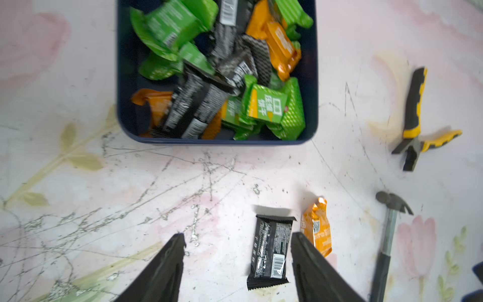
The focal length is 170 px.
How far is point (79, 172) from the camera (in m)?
0.17
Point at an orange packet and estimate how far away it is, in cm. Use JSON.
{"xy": [314, 223], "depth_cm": 20.4}
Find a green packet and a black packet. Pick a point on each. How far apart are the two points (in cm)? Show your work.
Green packet: at (165, 28), depth ~ 16.7 cm
Black packet: at (274, 227), depth ~ 20.5 cm
Gap across the image ~ 23.1 cm
Depth gap = 20.5 - 16.7 = 3.8 cm
Total distance = sqrt(gap across the image**2 + depth gap**2) = sqrt(23.1**2 + 3.8**2) = 23.4 cm
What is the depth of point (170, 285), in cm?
8.0
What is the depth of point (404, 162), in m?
0.30
